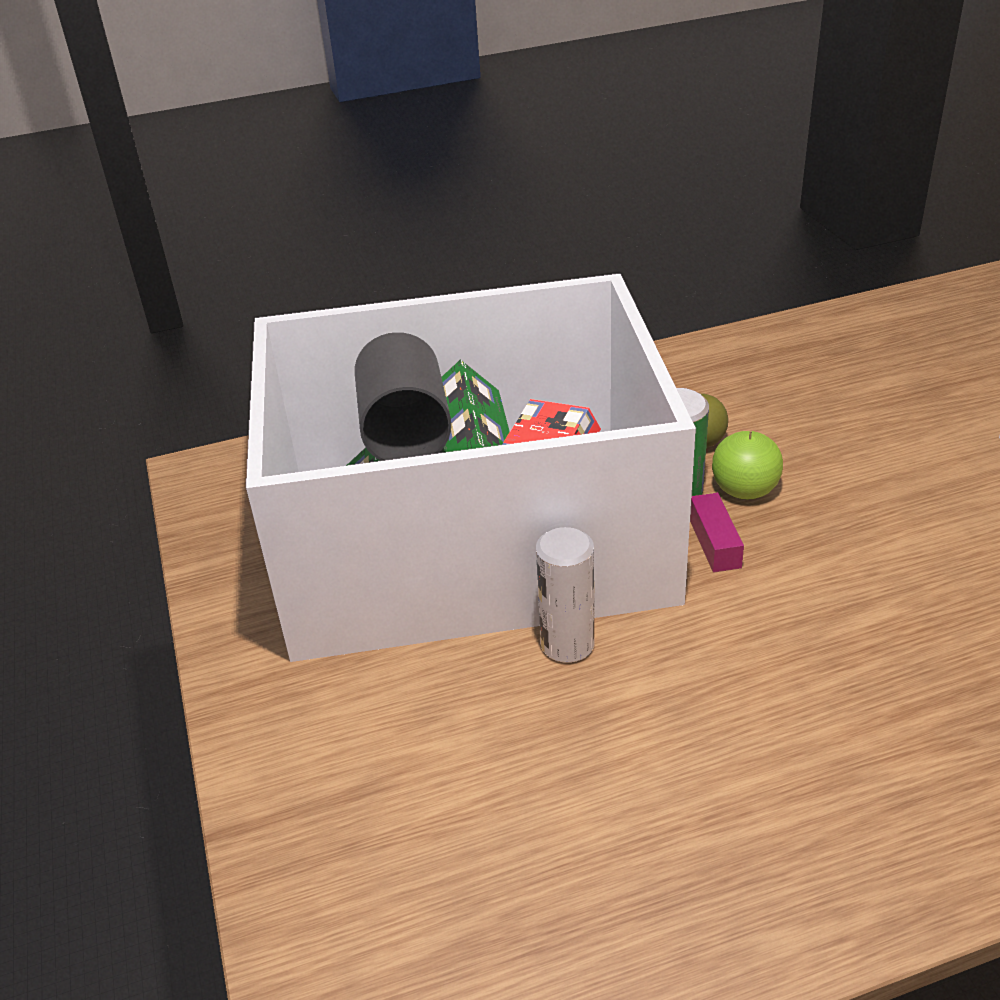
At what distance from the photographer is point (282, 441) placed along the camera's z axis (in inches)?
47.29

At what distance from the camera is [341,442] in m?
1.315

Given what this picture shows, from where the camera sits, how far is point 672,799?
3.179 feet

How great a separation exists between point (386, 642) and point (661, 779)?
0.306 metres

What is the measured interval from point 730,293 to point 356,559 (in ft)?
6.677

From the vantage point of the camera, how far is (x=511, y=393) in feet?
4.286

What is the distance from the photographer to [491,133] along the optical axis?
149.45 inches

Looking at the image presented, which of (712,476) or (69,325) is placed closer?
(712,476)

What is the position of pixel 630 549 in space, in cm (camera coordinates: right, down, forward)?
(12.6, 4.8, 109.2)

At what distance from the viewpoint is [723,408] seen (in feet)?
4.345

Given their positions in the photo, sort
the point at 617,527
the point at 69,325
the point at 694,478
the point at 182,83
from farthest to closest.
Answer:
the point at 182,83 → the point at 69,325 → the point at 694,478 → the point at 617,527

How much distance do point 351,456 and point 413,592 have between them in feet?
0.966

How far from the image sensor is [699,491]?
1.267 meters

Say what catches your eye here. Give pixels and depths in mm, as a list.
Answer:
- can (566, 594): 1036 mm
- block (716, 532): 1185 mm

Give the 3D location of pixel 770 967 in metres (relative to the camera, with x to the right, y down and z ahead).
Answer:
(0.203, 0.350, 0.848)

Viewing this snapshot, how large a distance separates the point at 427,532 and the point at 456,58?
3.521 m

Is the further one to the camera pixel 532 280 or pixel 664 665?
pixel 532 280

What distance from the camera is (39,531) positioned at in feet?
7.479
